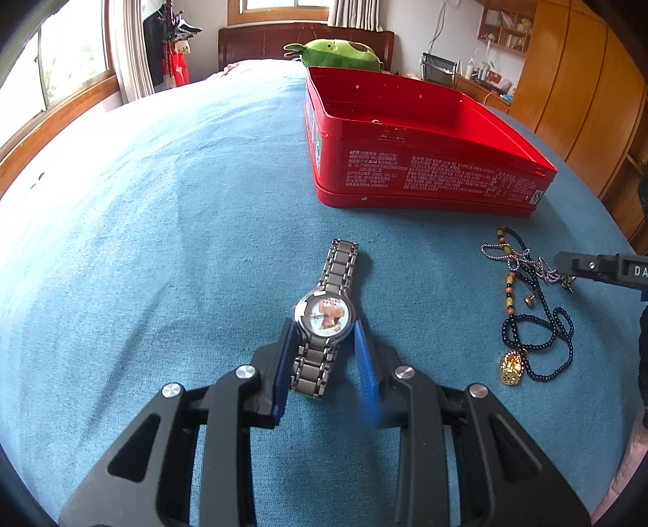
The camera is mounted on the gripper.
the spot at 148,88 depth estimate: 114.8 cm.
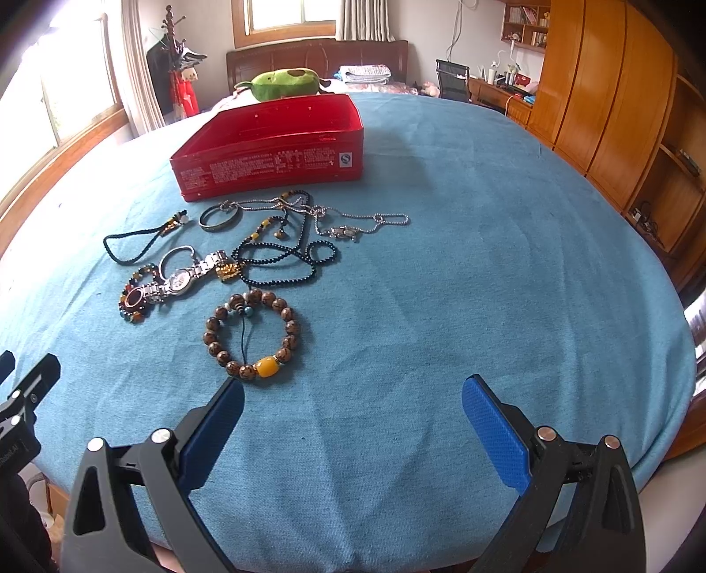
the spot at 295,513 depth estimate: 12.7 cm.
